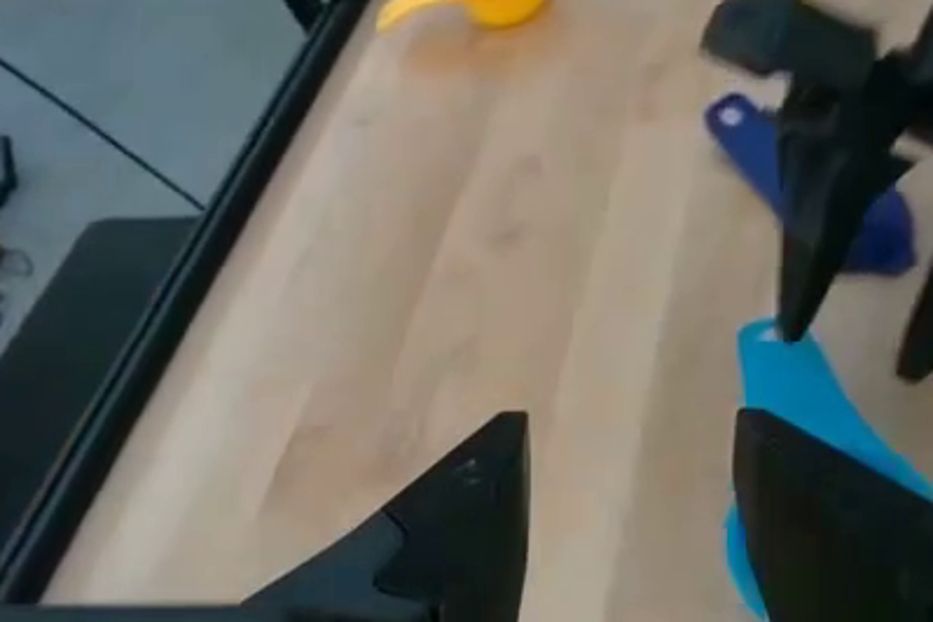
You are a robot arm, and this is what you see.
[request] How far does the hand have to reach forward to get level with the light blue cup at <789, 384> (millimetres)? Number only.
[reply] 165
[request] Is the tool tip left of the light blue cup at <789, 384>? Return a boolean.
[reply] true
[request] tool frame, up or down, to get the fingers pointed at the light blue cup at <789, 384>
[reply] down
